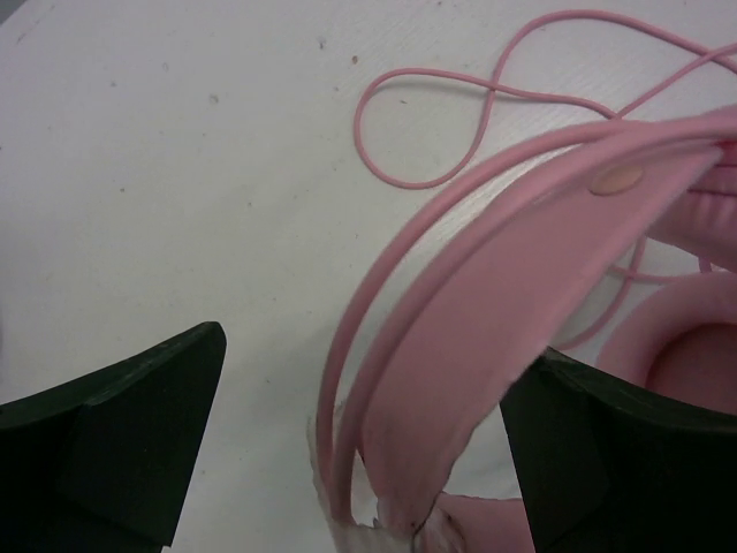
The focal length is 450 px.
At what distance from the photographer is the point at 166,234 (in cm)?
33.7

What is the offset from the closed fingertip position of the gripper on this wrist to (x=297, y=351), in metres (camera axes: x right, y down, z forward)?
(-0.048, 0.034, 0.179)

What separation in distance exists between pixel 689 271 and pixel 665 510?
0.296 m

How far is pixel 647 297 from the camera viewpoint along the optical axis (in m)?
0.304

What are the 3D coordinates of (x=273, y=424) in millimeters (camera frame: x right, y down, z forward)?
(-73, 105, 332)

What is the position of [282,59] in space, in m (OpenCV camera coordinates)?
(-0.065, -0.163, 0.326)

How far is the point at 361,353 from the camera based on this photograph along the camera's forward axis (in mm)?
324

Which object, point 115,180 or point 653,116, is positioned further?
point 115,180

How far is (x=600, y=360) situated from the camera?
307 millimetres

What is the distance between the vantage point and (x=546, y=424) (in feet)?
0.329

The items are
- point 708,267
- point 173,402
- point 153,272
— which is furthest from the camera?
point 153,272

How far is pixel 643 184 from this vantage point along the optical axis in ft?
0.353

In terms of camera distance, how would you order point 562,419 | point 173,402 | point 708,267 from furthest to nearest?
1. point 708,267
2. point 173,402
3. point 562,419

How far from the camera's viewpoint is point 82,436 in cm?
7.8

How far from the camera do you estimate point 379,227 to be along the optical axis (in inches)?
12.64

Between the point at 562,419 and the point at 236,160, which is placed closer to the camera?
the point at 562,419

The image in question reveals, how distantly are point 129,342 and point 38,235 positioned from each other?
0.112 metres

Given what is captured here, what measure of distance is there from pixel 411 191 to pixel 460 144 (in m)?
0.047

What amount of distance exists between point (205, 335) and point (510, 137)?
10.10 inches

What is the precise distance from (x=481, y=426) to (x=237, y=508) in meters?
0.192

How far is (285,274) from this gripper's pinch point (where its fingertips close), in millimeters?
189

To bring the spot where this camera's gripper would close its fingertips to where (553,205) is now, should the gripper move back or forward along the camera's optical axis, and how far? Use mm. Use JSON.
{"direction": "back", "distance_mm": 27}

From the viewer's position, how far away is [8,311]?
1.151 feet

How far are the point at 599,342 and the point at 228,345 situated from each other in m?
0.264

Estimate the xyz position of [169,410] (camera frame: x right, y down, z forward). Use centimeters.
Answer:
(-5.0, 3.2, 11.1)

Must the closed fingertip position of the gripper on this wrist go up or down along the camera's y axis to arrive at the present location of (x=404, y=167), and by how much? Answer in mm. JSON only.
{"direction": "up", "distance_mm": 98}

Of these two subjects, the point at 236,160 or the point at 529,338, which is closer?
the point at 529,338
